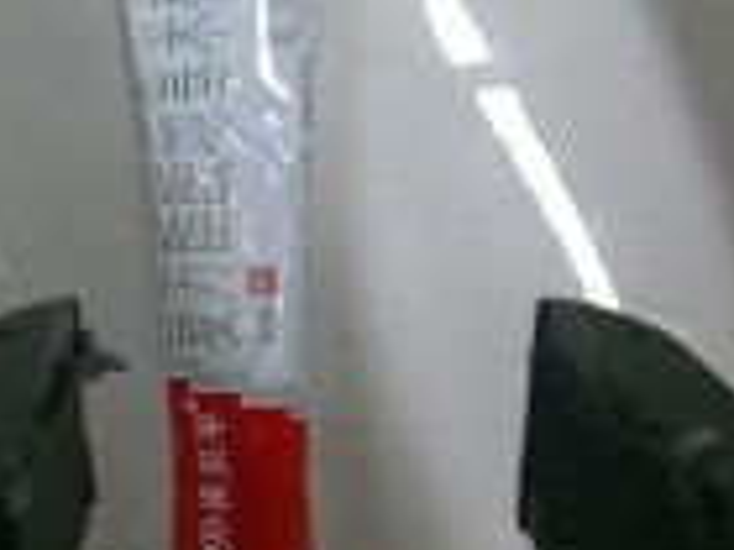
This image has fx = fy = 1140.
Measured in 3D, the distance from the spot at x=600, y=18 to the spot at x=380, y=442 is 7.2 cm.
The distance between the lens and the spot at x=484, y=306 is 17.9 cm.
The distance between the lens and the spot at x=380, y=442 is 18.0 cm.
